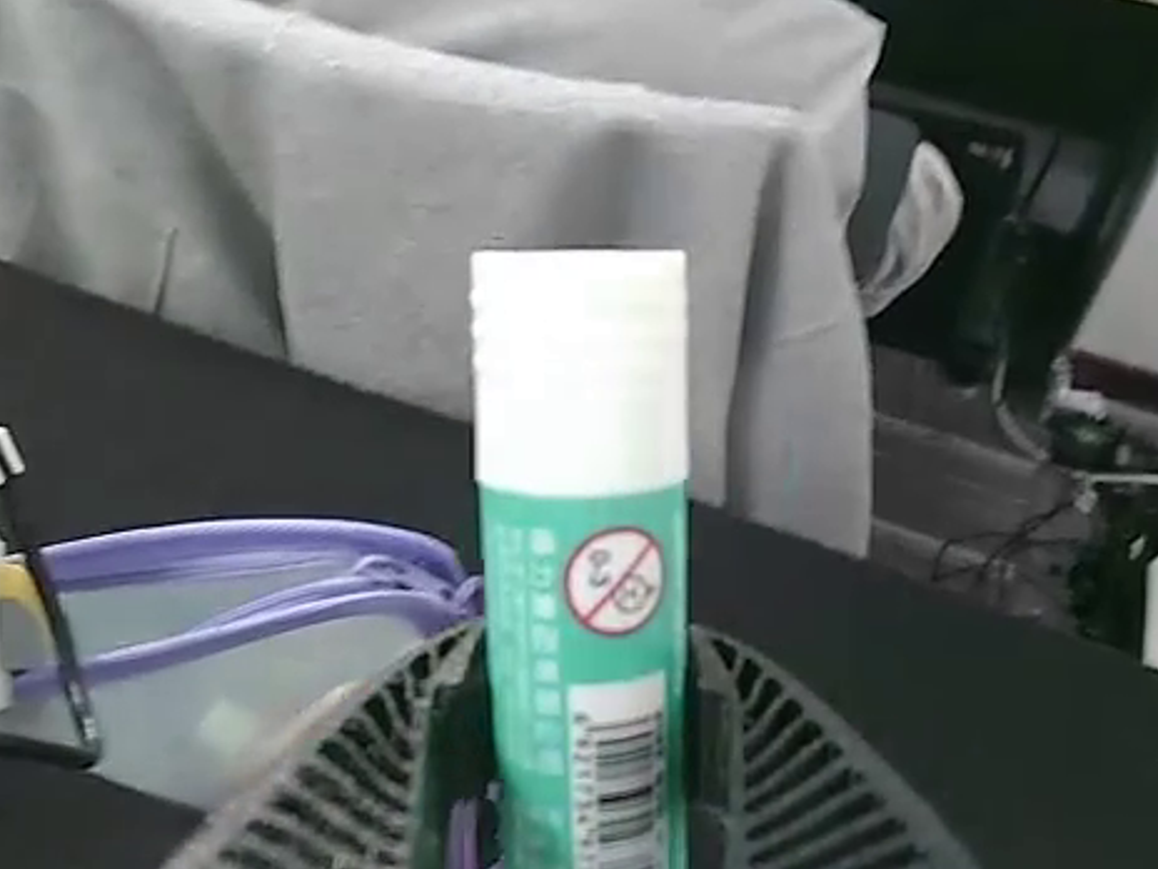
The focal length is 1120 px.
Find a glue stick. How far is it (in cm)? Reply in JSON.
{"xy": [582, 633], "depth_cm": 12.0}
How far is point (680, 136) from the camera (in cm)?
54.2
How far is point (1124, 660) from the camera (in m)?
0.530
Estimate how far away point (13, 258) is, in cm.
66.8
